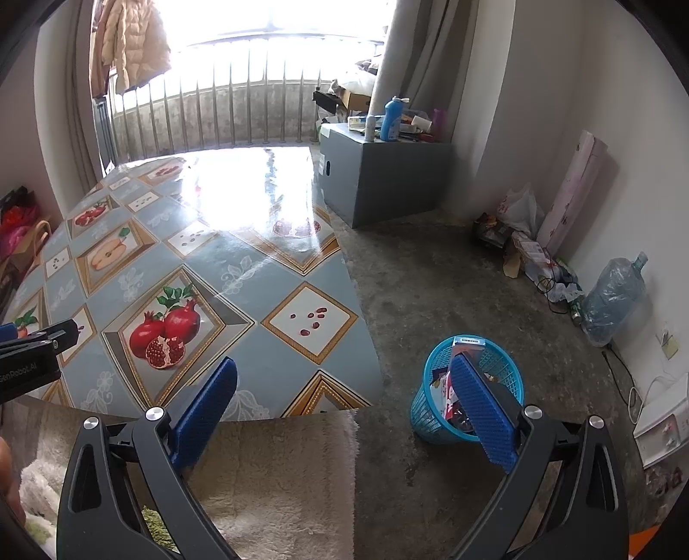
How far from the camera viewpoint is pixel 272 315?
25.7 centimetres

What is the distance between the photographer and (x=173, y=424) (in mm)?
63

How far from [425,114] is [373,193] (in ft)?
1.900

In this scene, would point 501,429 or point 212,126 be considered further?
point 212,126

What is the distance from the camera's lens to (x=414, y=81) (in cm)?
111.3

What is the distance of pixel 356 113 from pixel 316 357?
1.695 metres

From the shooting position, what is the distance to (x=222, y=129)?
2003 mm

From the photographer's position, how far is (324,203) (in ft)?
1.302

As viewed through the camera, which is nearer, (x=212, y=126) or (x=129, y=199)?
(x=129, y=199)

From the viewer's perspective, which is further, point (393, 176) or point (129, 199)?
point (393, 176)

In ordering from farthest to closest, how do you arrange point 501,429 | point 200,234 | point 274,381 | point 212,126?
point 212,126 → point 200,234 → point 274,381 → point 501,429

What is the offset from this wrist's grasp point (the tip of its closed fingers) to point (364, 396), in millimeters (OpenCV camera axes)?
(17, 57, 81)

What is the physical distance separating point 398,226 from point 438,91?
867mm

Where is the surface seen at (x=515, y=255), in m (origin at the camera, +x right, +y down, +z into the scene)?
(0.869, -0.145, 1.131)

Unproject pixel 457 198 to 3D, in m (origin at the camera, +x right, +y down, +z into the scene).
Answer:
(0.643, -0.482, 1.348)

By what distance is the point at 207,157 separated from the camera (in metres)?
0.518

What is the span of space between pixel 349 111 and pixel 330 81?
80.4 cm

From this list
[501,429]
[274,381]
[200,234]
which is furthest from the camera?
[200,234]

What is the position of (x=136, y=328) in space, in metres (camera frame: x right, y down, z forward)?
(-0.222, 0.048, 0.220)

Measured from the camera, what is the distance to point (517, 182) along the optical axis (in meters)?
1.191

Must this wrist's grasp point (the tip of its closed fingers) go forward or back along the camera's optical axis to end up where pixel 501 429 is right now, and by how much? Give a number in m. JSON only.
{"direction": "back", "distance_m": 0.066}

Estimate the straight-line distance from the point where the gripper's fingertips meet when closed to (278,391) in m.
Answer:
0.104

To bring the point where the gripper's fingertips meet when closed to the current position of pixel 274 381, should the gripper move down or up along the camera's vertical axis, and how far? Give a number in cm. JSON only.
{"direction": "down", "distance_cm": 4.5}

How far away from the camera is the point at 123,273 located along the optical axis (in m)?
0.274

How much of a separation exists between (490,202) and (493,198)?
0.093 feet

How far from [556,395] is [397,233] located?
101.5 centimetres

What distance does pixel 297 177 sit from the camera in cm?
44.2
